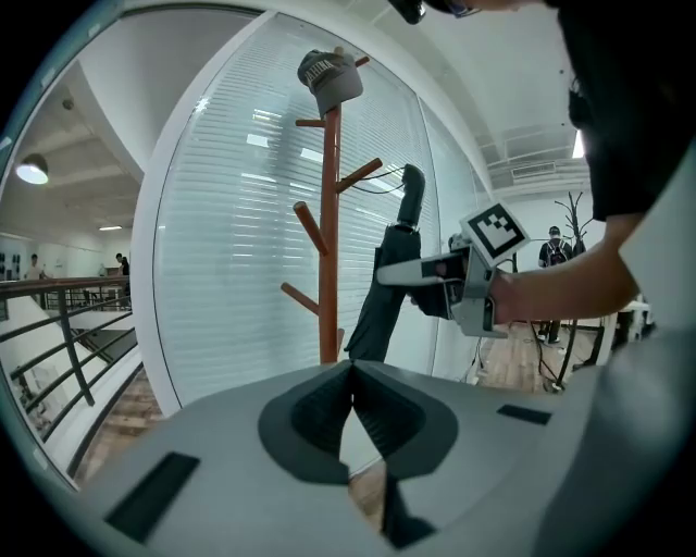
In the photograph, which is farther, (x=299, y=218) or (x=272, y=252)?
(x=272, y=252)

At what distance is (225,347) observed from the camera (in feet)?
0.94

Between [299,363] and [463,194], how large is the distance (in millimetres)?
1648

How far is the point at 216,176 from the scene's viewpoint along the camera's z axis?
261 mm

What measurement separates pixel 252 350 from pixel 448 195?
4.168ft

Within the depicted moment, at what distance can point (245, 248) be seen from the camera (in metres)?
0.31

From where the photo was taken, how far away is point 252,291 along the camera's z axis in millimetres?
323

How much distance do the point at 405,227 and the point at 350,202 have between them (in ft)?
0.96

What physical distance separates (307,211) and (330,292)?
0.12m

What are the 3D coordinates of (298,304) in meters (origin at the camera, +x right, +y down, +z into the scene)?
(-0.120, 0.059, 0.386)

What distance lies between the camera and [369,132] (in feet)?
1.68

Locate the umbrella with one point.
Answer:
(387, 291)

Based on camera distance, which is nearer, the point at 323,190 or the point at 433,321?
the point at 323,190

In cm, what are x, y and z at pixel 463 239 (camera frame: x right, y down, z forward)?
(14.7, -5.1, 18.1)

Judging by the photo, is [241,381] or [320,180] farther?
[320,180]

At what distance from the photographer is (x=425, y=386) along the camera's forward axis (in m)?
0.06

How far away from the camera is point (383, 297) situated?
229 millimetres

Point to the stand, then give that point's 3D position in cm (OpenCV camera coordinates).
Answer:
(328, 230), at (-3.1, -7.9, 25.4)

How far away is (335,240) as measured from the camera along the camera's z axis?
10.14 inches
